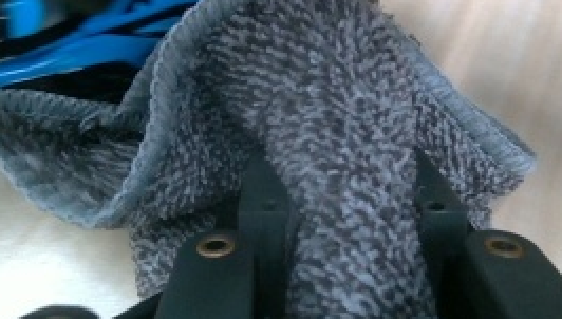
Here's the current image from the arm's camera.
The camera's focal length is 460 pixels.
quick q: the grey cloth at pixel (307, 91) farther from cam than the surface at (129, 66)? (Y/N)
N.
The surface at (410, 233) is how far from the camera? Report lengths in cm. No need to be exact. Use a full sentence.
The camera sees the surface at (410, 233) at a depth of 7cm.
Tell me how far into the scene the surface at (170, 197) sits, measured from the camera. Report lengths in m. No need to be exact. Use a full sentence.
The range from the camera to the surface at (170, 197) is 0.08m.
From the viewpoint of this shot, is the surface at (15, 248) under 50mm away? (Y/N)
N.
